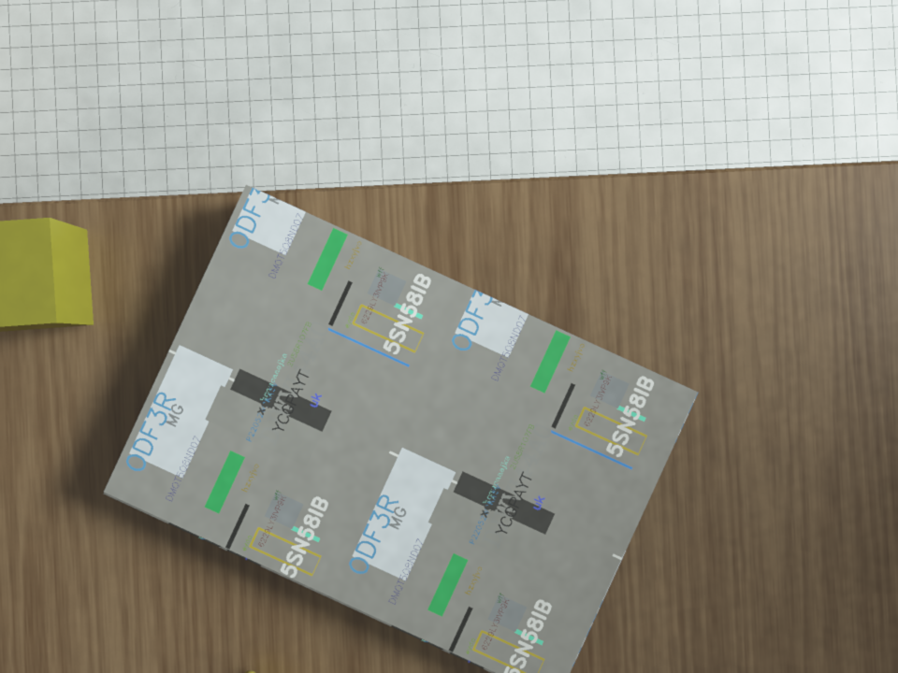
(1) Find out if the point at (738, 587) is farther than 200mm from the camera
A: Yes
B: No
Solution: A
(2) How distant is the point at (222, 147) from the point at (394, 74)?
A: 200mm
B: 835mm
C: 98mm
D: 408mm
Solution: A
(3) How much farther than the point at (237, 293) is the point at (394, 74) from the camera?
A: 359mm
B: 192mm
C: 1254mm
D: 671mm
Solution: D
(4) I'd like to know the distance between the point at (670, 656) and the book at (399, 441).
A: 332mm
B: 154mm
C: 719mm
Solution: B
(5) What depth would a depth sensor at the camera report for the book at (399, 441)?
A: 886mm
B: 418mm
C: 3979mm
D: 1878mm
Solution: B
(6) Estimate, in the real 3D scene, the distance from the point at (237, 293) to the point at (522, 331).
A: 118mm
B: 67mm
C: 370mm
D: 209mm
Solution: A
